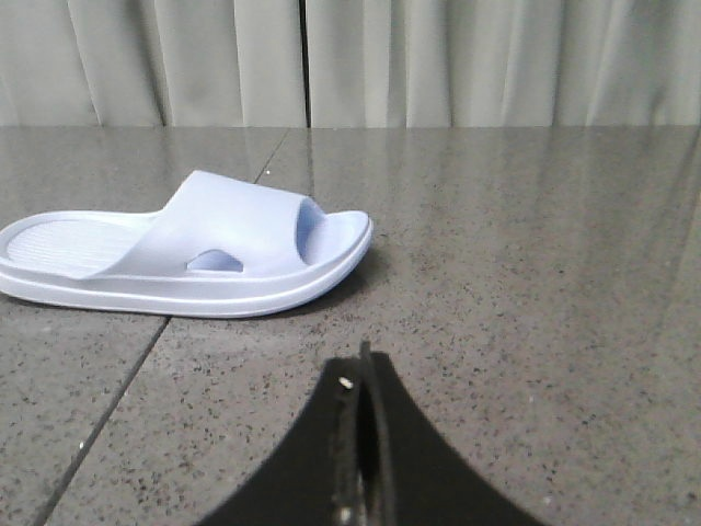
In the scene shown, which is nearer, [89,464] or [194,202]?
[89,464]

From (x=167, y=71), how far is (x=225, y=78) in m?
0.074

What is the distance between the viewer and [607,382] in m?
0.249

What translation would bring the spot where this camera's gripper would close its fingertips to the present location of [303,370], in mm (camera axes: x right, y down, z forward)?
(-24, 26, 144)

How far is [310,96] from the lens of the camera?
0.716 m

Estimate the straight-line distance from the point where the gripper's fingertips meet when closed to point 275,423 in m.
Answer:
0.125

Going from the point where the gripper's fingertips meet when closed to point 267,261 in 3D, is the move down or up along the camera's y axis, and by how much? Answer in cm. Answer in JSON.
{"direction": "up", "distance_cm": 2.6}

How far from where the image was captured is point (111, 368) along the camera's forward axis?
264 mm

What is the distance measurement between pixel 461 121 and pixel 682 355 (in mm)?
502

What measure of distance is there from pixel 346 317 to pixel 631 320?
15.5 cm

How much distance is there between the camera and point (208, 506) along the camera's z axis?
0.633 ft

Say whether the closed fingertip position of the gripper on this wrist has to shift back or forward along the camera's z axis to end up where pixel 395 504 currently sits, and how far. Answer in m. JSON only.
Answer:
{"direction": "back", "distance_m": 0.052}

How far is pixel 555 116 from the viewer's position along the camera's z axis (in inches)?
28.00

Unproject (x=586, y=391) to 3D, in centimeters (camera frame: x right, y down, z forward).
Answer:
(10.8, 6.4, 24.4)

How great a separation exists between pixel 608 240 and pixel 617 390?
174mm

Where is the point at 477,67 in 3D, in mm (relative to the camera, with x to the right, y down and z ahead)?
(164, -231, 684)

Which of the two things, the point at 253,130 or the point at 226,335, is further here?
the point at 253,130

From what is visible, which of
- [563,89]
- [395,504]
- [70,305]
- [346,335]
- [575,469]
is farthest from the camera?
[563,89]

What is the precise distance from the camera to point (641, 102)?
69.8cm

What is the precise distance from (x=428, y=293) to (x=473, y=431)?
0.113m

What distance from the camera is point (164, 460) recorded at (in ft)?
0.696

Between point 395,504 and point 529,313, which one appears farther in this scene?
point 529,313

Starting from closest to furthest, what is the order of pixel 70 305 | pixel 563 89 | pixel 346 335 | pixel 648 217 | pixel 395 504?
pixel 395 504
pixel 346 335
pixel 70 305
pixel 648 217
pixel 563 89

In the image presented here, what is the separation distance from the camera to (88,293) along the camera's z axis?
0.306 m

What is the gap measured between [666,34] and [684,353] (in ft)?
1.809

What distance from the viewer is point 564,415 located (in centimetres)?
23.1

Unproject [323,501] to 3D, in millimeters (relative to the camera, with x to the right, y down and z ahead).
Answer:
(-3, 30, 65)
